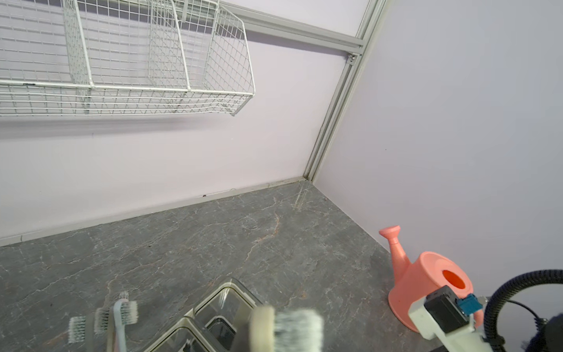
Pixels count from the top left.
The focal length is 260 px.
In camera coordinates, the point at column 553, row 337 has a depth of 8.0 in.
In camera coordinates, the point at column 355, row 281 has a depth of 22.9 in.
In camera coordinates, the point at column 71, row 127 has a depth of 16.1 in.
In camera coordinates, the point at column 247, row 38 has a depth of 21.3 in.
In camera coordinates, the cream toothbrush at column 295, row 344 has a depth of 2.8 in.
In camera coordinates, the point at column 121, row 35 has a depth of 15.5 in.
